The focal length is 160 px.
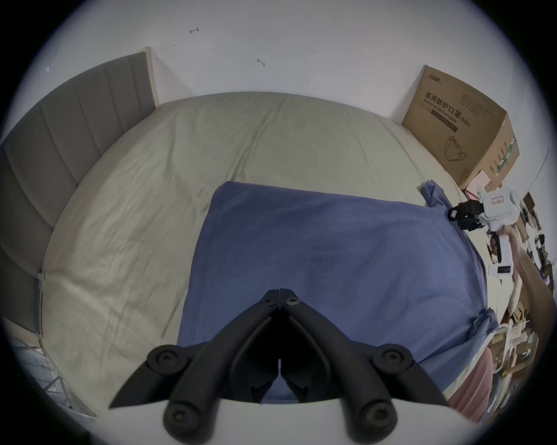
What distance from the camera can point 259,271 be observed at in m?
0.182

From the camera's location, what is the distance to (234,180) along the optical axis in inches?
10.38

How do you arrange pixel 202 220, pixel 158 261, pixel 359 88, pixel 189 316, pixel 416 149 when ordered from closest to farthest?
1. pixel 189 316
2. pixel 158 261
3. pixel 202 220
4. pixel 416 149
5. pixel 359 88

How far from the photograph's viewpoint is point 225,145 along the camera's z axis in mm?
325

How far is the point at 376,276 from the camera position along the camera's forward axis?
192mm

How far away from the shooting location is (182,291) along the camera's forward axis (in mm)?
159

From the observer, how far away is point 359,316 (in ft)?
0.530

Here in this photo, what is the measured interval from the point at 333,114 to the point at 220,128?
0.440m

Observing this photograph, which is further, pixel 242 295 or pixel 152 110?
pixel 152 110

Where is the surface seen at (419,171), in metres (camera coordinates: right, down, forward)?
(0.457, -0.167, 0.388)

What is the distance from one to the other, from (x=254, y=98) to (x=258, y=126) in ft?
1.049

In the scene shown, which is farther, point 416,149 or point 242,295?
point 416,149

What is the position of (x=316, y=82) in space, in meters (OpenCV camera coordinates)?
(0.196, -0.724, 0.632)

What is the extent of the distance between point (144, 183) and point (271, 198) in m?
0.255

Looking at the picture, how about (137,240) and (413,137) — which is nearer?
(137,240)

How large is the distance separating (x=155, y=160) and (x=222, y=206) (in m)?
0.239

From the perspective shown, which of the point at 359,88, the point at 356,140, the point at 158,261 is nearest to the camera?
the point at 158,261

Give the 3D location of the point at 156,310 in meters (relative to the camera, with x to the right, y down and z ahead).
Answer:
(-0.141, 0.101, 0.140)

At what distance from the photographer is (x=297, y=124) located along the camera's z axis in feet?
1.383

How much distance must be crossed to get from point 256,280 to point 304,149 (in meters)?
0.291

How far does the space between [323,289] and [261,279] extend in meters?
0.073

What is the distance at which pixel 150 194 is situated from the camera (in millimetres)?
231

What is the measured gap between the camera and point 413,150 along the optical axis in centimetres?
49.1
